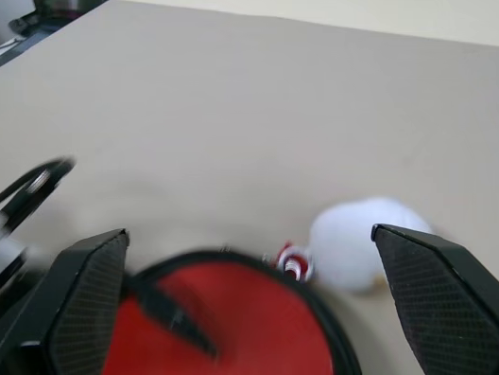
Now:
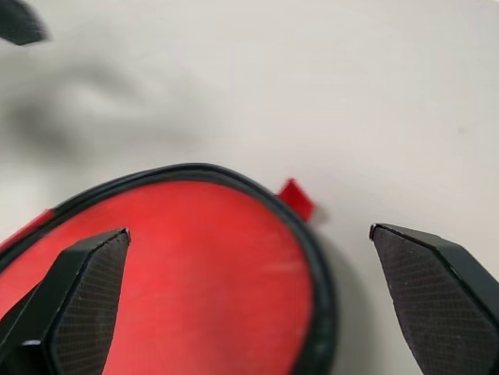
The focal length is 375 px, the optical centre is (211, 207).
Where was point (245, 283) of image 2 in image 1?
[264, 352]
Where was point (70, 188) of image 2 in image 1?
hidden
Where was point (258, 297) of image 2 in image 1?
[280, 363]
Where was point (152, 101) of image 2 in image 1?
[120, 184]
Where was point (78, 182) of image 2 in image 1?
hidden
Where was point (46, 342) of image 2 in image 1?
on the gripper
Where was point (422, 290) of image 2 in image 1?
on the gripper
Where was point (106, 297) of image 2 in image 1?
on the gripper
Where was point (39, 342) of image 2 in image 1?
on the gripper
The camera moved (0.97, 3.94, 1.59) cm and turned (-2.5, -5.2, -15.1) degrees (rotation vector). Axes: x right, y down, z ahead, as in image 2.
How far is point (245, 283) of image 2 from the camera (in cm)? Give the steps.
Match in image 1: (264, 352)
Lens distortion: small
With the camera's turn undone = (264, 352) rotated by (2.5, 5.2, 15.1) degrees = (260, 348)
Disparity in y = 348 − 283 = 65 px
Pixels from centre = 348 − 207 = 141 px
Depth = (focal length × move down − pixels from centre × move ahead) ÷ disparity = (375 × 3.94 − 141 × 1.59) ÷ 65 = (1477.5 − 224.19) ÷ 65 = 1253.31 ÷ 65 = 19.3 cm
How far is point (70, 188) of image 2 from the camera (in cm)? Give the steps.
Match in image 1: hidden, so can't triangulate
Depth ≈ 26.4 cm
